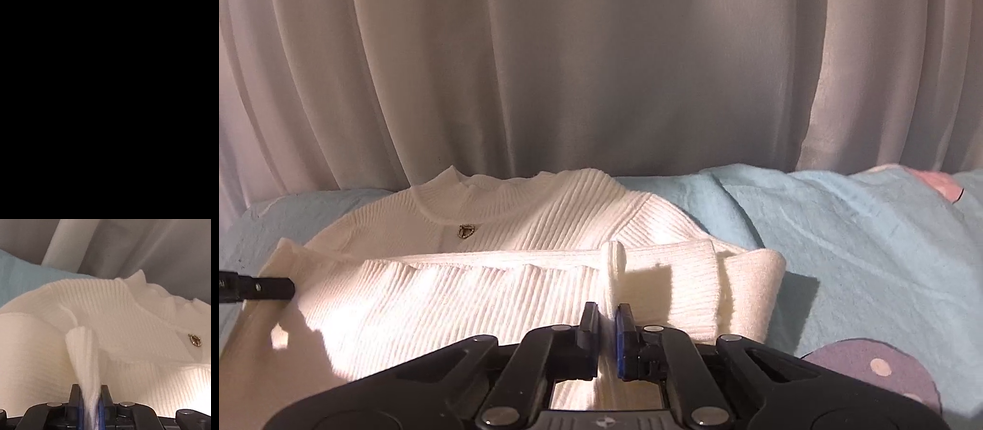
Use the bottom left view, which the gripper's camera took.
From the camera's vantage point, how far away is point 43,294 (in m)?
0.23

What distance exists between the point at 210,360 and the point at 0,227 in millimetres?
301

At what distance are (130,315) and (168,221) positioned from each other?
0.593 ft

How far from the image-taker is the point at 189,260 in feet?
1.38

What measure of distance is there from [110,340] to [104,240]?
19.1cm

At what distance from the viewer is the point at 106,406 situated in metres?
0.11

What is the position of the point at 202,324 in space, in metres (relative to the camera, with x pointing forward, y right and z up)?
(0.322, 0.120, 0.000)

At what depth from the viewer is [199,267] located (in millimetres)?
434

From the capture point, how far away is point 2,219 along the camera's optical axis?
311mm

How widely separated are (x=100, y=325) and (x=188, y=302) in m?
0.15

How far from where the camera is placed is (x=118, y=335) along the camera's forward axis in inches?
9.64

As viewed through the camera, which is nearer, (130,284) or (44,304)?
(44,304)

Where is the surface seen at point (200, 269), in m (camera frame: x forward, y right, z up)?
(0.436, 0.163, 0.093)

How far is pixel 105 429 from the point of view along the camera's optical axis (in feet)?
0.33

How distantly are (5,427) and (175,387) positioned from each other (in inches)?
5.45

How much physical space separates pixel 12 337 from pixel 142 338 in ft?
0.45

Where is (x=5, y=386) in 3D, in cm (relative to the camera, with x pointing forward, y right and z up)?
(13.5, -5.3, -3.3)

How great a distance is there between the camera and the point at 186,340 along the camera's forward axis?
28.7cm

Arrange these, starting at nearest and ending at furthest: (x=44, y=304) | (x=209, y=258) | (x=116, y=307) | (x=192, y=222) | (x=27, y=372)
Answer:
1. (x=27, y=372)
2. (x=44, y=304)
3. (x=116, y=307)
4. (x=192, y=222)
5. (x=209, y=258)

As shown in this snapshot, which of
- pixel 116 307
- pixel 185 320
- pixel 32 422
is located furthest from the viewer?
pixel 185 320

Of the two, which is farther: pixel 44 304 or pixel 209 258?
pixel 209 258

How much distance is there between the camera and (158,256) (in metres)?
0.41
